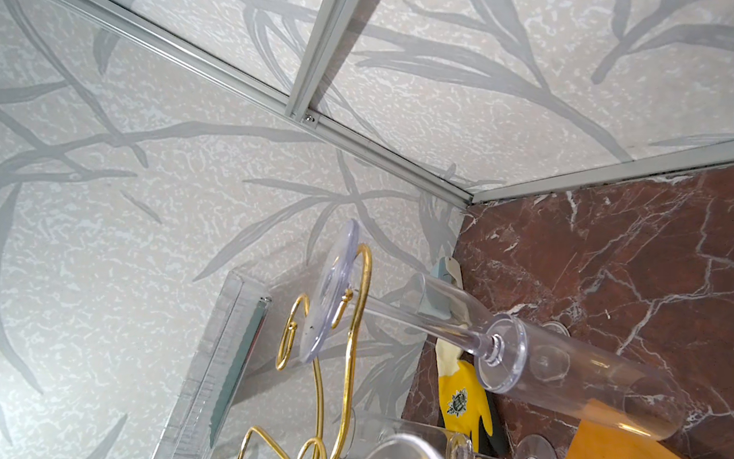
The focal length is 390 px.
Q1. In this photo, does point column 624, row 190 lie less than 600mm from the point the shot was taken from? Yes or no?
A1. yes

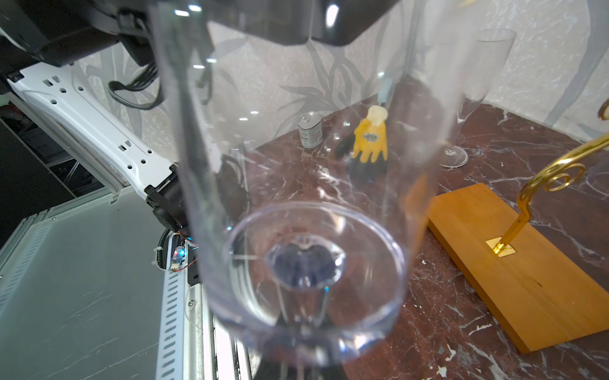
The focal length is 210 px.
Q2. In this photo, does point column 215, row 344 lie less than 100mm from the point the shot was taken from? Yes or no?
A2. no

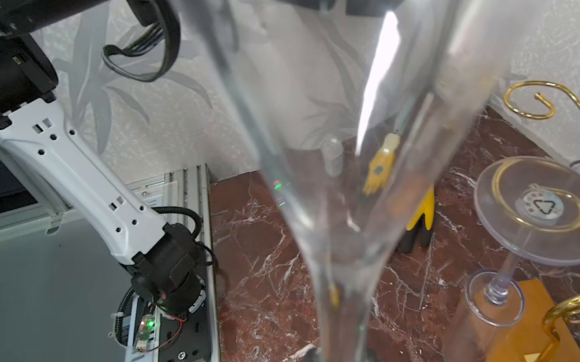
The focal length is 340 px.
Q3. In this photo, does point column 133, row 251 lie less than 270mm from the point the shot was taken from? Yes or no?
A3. no

